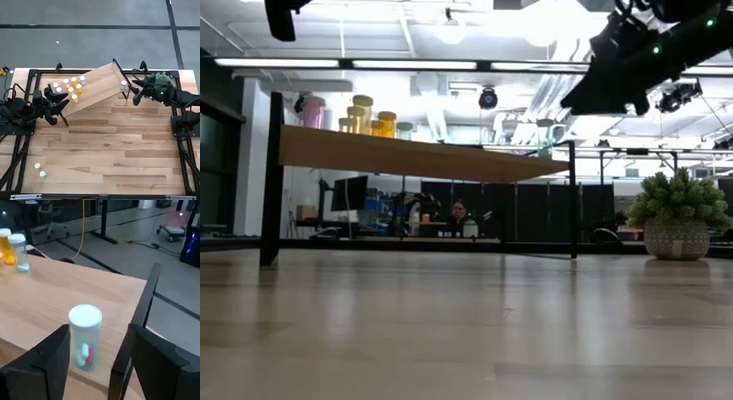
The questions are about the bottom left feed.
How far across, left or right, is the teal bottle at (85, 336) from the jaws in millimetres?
10 millimeters left
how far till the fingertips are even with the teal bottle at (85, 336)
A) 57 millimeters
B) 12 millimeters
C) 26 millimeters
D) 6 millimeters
C) 26 millimeters
